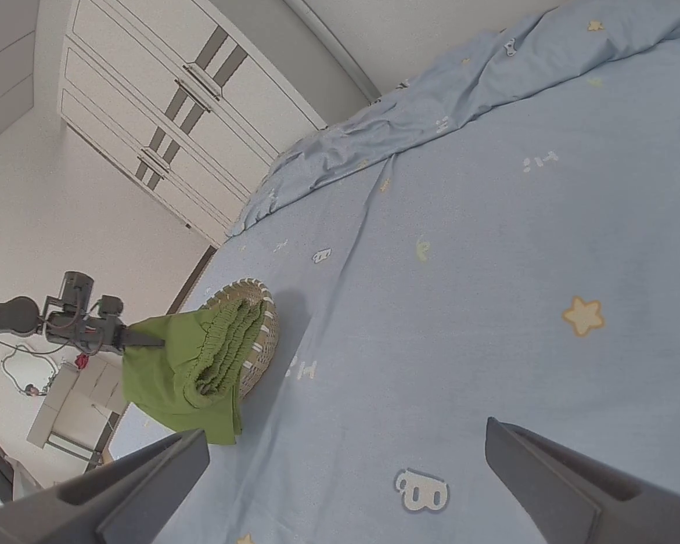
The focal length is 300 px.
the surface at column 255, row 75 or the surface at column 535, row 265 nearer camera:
the surface at column 535, row 265
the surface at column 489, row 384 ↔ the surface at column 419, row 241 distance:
23 cm
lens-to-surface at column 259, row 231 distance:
101 cm
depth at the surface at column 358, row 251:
51 cm
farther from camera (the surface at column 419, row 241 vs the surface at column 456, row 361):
the surface at column 419, row 241
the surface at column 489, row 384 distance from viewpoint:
23 cm
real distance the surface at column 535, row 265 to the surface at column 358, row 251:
29 cm
